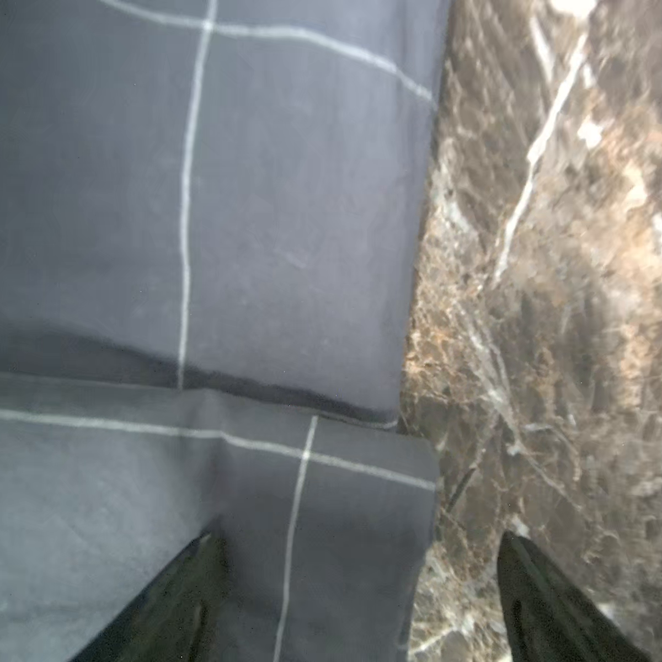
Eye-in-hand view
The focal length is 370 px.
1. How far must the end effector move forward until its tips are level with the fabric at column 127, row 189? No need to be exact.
3 centimetres from the fingertips.
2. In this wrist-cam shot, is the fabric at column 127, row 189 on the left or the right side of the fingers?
left
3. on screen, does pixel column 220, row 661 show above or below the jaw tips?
Pixel column 220, row 661 appears below the jaw tips in the photo.
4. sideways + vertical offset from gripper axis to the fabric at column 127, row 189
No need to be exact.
Go 6 centimetres to the left and 8 centimetres up.
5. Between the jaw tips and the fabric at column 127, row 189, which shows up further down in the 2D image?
In the 2D image, the jaw tips appear further down.
